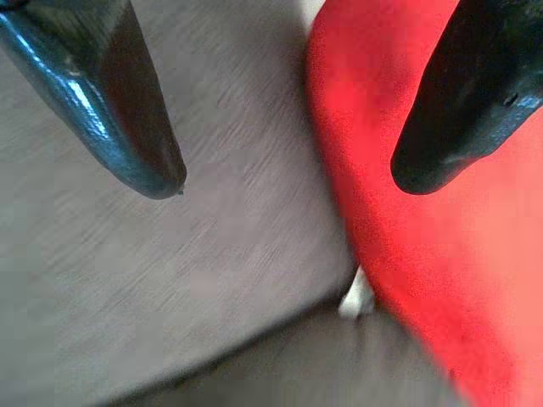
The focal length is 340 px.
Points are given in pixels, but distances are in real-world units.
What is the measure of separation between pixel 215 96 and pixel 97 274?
10.3 centimetres

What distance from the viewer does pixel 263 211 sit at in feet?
0.61

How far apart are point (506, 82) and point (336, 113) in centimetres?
8.5

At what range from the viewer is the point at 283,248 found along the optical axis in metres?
0.20

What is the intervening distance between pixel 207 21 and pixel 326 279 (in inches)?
6.81

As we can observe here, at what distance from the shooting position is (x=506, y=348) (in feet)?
0.55

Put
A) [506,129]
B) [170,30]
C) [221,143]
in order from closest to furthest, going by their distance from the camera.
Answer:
1. [506,129]
2. [170,30]
3. [221,143]

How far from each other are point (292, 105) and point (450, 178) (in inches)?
4.13

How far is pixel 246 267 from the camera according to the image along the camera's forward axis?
0.20 meters

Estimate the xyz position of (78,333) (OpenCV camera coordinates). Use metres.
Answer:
(-0.104, 0.070, 0.176)

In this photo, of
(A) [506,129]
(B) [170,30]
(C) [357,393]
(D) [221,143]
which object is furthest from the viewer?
(C) [357,393]

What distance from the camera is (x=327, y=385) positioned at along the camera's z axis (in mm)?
191

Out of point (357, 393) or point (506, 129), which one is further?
point (357, 393)

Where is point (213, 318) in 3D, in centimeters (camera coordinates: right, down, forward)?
(-3.8, 7.1, 20.4)

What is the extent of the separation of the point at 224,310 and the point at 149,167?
0.15m

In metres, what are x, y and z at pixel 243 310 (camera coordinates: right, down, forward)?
(-0.020, 0.068, 0.210)

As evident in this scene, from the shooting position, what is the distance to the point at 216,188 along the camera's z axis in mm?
168

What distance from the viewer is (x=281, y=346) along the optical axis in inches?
8.38

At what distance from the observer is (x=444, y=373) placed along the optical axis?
195mm

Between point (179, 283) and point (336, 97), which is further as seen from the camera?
point (179, 283)

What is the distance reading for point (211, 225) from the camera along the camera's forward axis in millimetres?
175

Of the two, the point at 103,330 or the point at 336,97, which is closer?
the point at 336,97
